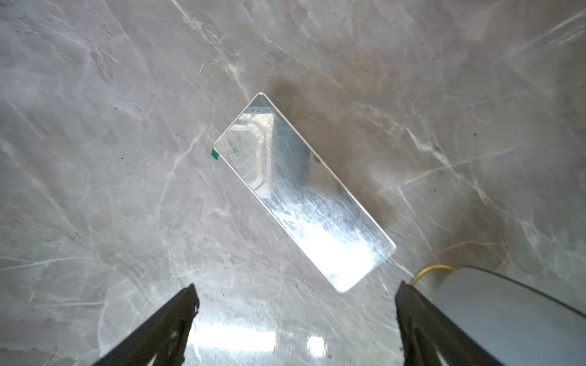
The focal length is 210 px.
What's the camera depth reading for the alarm clock at pixel (507, 317)? (Unit: mm)
=> 117
What's the camera depth reading for point (60, 204)? (Unit: mm)
=> 188
What's the camera depth reading for point (370, 42)? (Unit: mm)
=> 195
What's the camera depth reading for point (412, 127)? (Unit: mm)
=> 193
